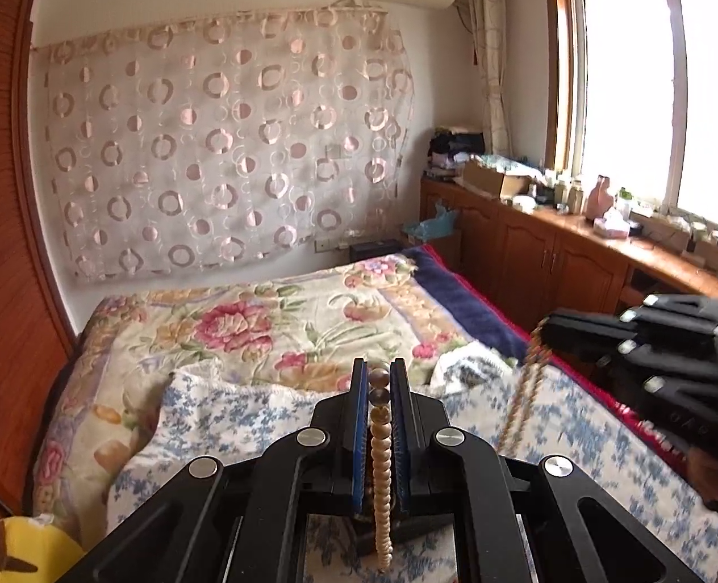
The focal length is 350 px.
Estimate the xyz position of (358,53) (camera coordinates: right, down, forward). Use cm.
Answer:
(-2.6, -141.8, 173.9)

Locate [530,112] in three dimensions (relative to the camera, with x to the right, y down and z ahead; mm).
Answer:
(1028, -1091, 1733)

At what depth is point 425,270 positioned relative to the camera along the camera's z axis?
4.832 feet

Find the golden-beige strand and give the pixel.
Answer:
(522, 396)

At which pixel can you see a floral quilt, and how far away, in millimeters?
(266, 316), 1204 millimeters

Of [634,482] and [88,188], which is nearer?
[634,482]

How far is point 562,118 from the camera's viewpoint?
5.159 ft

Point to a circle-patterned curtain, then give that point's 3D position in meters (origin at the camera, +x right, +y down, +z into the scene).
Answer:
[221,139], at (-0.777, -0.836, 1.715)

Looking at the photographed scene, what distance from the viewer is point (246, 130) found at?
1747 mm

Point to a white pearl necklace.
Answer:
[381, 464]

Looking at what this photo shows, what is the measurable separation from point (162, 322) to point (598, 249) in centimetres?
171.2

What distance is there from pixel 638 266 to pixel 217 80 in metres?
2.191

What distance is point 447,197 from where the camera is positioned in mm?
2067

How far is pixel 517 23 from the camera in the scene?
5.042ft

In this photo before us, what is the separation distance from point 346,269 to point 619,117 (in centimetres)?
166.7

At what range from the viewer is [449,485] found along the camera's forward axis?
6.7 cm

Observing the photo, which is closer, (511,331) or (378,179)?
(511,331)

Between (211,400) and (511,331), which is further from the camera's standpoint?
(511,331)

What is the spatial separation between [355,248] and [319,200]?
39.2 centimetres

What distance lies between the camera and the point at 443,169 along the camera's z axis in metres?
2.136

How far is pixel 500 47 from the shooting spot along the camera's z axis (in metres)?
1.653
